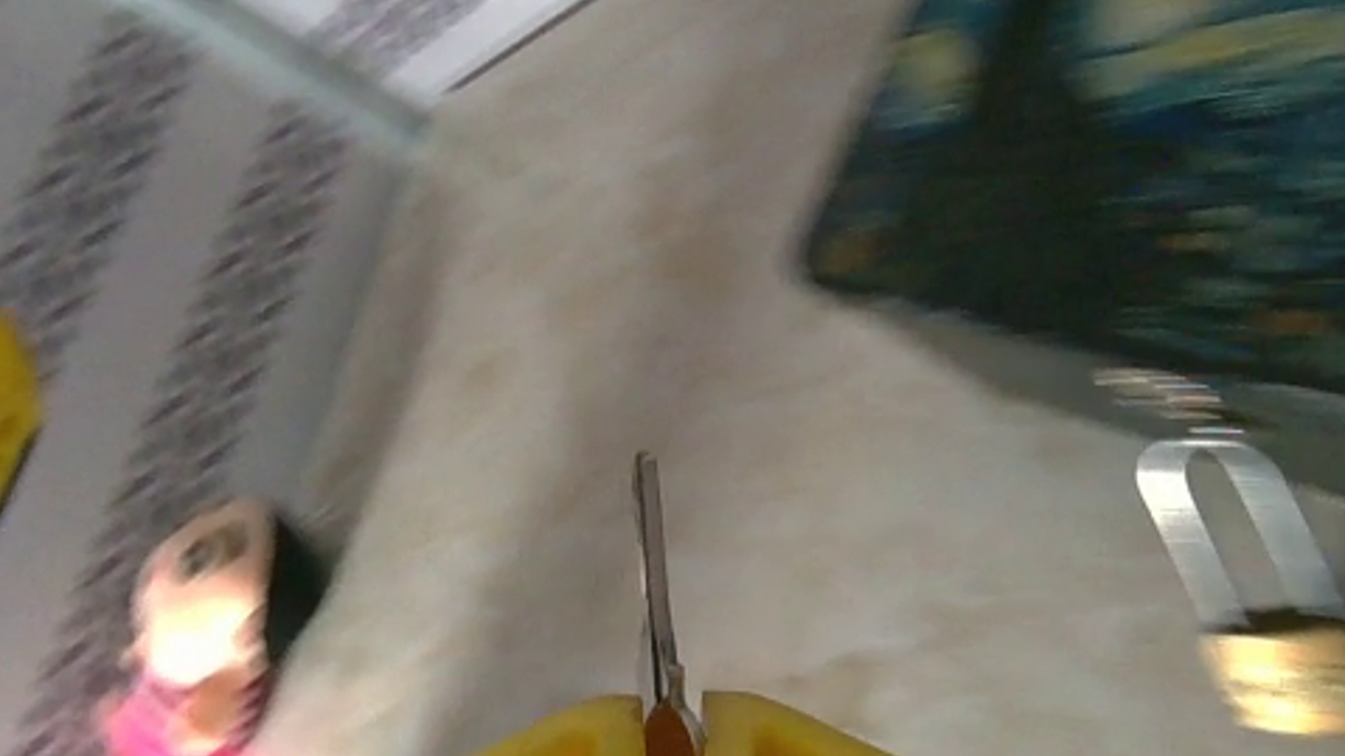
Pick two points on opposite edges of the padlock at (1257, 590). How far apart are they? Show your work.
Actual size ≈ 3.1 cm
Edges: (1200, 620), (1323, 558)
Apparent size = √((1323 − 1200)² + (620 − 558)²) = 138 px
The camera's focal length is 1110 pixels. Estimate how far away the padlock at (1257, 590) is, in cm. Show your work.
Depth = focal length × actual size ÷ apparent size = 1110 × 3.1 ÷ 138 = 24.9 cm
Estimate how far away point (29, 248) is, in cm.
75.9
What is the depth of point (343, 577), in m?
0.670
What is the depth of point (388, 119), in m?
0.926
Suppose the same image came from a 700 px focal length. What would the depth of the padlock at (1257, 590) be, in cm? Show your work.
Depth = focal length × actual size ÷ apparent size = 700 × 3.1 ÷ 138 = 15.7 cm
